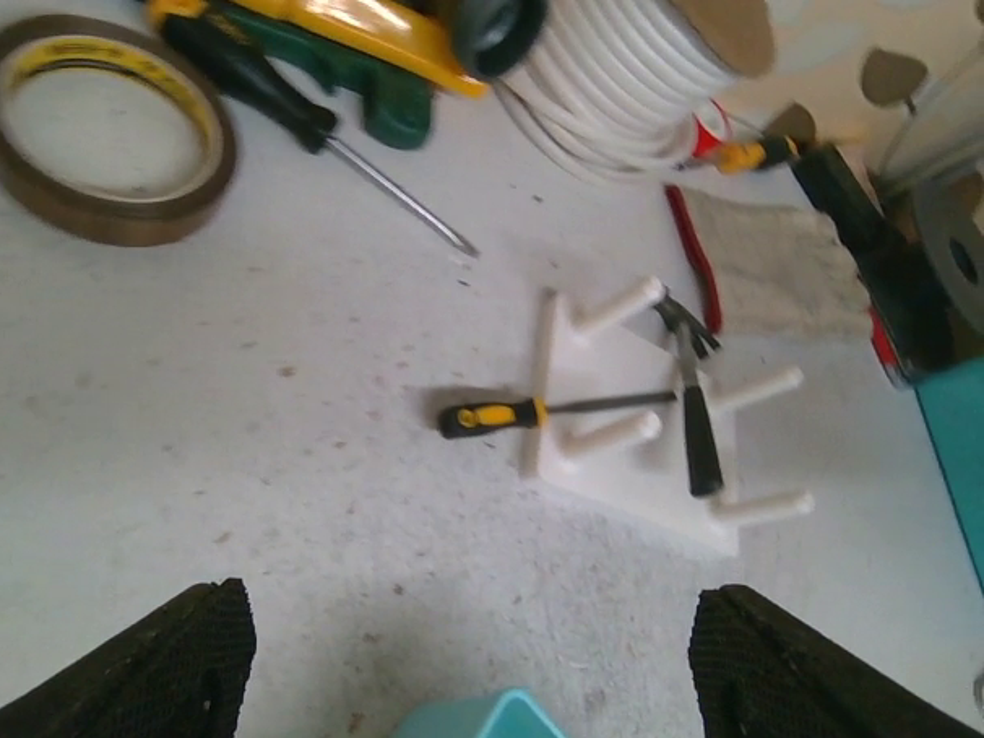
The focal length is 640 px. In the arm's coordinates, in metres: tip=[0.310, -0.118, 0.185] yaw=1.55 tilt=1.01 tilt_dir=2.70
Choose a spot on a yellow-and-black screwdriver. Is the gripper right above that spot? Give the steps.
Yellow-and-black screwdriver: at (461, 421)
Going straight down, the gripper lands at: (220, 661)
Offset right in the picture ≈ 0.088 m
Offset up in the picture ≈ 0.107 m
Picture right, in the arm's axes = (cos(yaw), sin(yaw)) = (cos(1.55), sin(1.55)) = (0.021, 1.000)
Picture up, in the arm's axes = (-sin(yaw), cos(yaw)) = (-1.000, 0.021)
Move = offset right × picture right + offset up × picture up = 0.088 × (0.021, 1.000) + 0.107 × (-1.000, 0.021) = (-0.105, 0.090) m
Target = tip + move = (0.310, -0.118) + (-0.105, 0.090) = (0.205, -0.028) m
Length of the move = √((-0.105)² + 0.090²) = 0.138 m
Lined up (within 0.02 m)? 0.138 ≥ 0.02, so no
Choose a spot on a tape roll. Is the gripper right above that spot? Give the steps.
Tape roll: at (33, 47)
Going straight down, the gripper lands at: (220, 661)
Offset right in the picture ≈ -0.116 m
Offset up in the picture ≈ 0.222 m
Picture right, in the arm's axes = (cos(yaw), sin(yaw)) = (cos(1.55), sin(1.55)) = (0.021, 1.000)
Picture up, in the arm's axes = (-sin(yaw), cos(yaw)) = (-1.000, 0.021)
Move = offset right × picture right + offset up × picture up = -0.116 × (0.021, 1.000) + 0.222 × (-1.000, 0.021) = (-0.224, -0.111) m
Target = tip + move = (0.310, -0.118) + (-0.224, -0.111) = (0.086, -0.229) m
Length of the move = √((-0.224)² + (-0.111)²) = 0.250 m
Lined up (within 0.02 m)? 0.250 ≥ 0.02, so no
